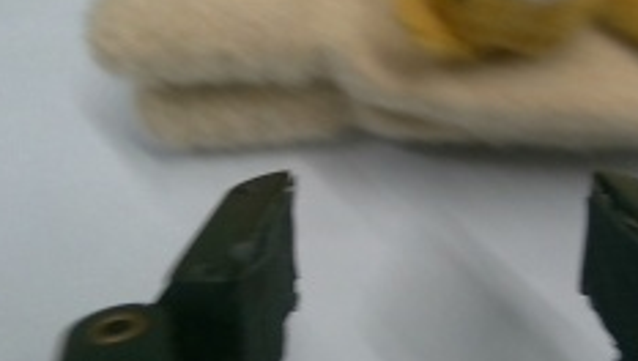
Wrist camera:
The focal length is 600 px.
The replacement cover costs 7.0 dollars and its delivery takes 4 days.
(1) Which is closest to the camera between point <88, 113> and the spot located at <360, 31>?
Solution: the spot located at <360, 31>
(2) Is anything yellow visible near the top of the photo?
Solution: Yes, something yellow is visible near the top.
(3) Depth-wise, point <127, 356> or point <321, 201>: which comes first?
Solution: point <127, 356>
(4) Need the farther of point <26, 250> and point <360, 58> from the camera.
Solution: point <26, 250>
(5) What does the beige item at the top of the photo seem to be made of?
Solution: Soft, fuzzy fabric
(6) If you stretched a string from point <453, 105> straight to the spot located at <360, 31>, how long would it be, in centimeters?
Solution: 2.6cm
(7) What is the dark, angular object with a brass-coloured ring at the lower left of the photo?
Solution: It appears to be one of the gripper's fingers.
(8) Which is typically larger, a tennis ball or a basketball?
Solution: A basketball
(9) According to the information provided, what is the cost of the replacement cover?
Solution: 7.0 dollars
